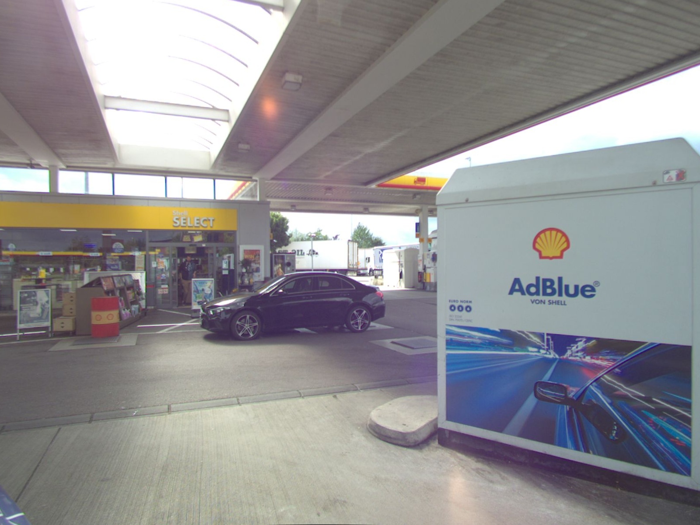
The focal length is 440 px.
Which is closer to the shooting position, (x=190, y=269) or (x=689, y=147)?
(x=689, y=147)

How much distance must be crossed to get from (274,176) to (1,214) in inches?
360

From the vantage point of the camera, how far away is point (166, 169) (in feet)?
51.6

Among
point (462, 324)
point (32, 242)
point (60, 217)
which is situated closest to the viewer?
point (462, 324)

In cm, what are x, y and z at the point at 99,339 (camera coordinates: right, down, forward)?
(-556, 167, 941)

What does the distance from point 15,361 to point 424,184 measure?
17081mm

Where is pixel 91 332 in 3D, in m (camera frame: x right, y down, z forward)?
(-5.87, 1.54, 9.61)

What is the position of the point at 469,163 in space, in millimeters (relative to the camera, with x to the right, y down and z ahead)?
(986, -793, 3669)

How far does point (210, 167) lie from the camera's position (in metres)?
15.3

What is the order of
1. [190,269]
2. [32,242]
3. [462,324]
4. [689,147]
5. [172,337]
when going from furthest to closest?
[32,242] → [190,269] → [462,324] → [172,337] → [689,147]

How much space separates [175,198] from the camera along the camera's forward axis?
51.6 ft

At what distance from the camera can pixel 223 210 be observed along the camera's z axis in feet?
54.0

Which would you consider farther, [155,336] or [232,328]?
[155,336]

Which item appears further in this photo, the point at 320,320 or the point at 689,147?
the point at 320,320

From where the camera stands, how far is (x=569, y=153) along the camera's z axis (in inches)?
127

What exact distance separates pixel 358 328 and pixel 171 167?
368 inches

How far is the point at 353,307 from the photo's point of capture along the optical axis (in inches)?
417

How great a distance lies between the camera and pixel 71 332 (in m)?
9.81

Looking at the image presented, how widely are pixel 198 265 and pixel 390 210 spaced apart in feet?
44.0

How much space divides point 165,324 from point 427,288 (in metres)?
15.9

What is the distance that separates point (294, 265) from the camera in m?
17.6

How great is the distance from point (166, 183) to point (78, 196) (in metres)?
3.00

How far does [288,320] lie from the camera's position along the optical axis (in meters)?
9.78
